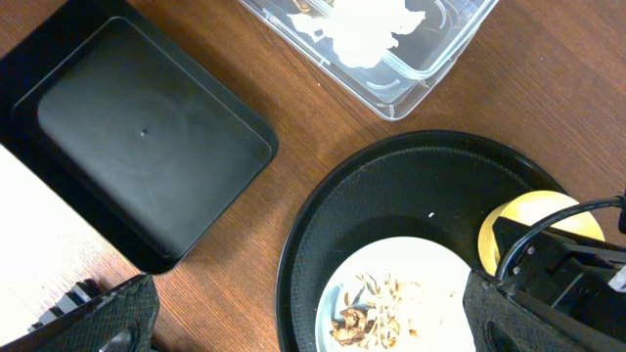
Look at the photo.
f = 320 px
**Distance of point (506, 57) from the lens?**
approx. 398 millimetres

**From this vantage point, how far off is point (245, 152)?**
approx. 354 millimetres

**Estimate the distance between the camera and point (481, 306).**
approx. 87 millimetres

**How far away from the viewer does point (240, 91) sit?**
approx. 367 millimetres

